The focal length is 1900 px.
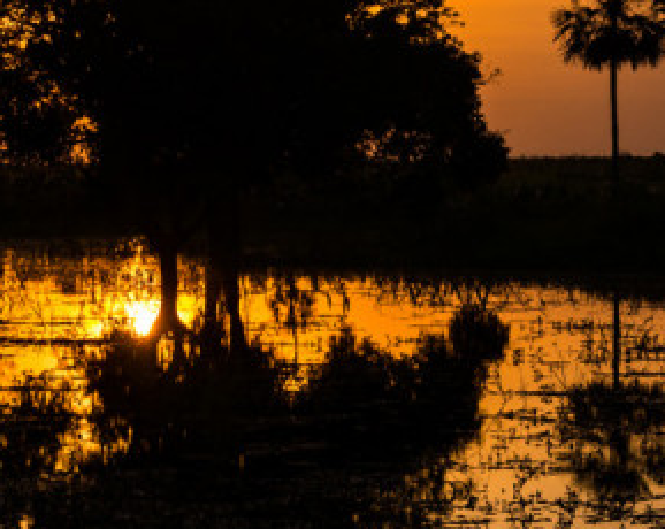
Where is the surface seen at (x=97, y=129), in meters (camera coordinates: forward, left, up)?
(46.79, 5.80, 3.33)

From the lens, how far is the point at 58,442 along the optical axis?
2529 cm

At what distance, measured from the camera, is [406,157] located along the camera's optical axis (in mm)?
52691

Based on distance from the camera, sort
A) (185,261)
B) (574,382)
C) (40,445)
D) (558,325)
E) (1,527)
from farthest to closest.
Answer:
(185,261)
(558,325)
(574,382)
(40,445)
(1,527)

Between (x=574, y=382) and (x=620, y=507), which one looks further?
(x=574, y=382)

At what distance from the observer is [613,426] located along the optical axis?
2707 cm

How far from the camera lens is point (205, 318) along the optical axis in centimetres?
4366

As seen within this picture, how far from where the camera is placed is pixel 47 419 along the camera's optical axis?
27.7 m

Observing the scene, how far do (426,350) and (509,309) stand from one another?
10970 millimetres

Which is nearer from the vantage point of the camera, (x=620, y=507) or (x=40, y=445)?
(x=620, y=507)

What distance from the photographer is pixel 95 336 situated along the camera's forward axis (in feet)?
136

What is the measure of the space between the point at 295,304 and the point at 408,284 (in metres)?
9.14

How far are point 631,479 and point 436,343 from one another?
1763 cm

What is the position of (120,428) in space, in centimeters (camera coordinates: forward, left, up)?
(2695, 300, -233)

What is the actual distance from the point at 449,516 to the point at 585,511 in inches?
57.9

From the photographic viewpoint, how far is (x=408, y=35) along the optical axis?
51.6 metres

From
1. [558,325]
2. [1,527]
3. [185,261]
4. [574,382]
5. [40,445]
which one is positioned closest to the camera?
[1,527]

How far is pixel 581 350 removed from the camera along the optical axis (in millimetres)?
38106

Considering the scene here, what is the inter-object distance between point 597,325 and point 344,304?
9.14 m

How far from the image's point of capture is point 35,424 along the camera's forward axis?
27.1m

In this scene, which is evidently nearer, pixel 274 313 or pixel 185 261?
pixel 274 313

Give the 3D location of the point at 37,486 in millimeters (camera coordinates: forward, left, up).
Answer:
(21791, 3382, -2550)

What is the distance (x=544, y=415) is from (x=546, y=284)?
30.7 metres
